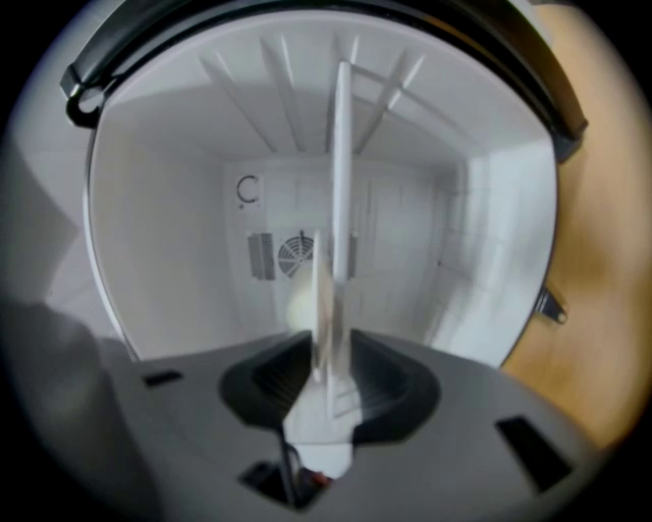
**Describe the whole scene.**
The camera looks down into a deep white container with a dark rim and a thin white panel standing upright inside it. A round vent grille can be seen at the far end of the container, and a tan surface lies to the right. The gripper's black fingers are at the bottom of the view, with something white between them.

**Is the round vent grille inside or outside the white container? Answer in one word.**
Inside

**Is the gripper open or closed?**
At least partly open

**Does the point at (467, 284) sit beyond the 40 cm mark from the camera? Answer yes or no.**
No.

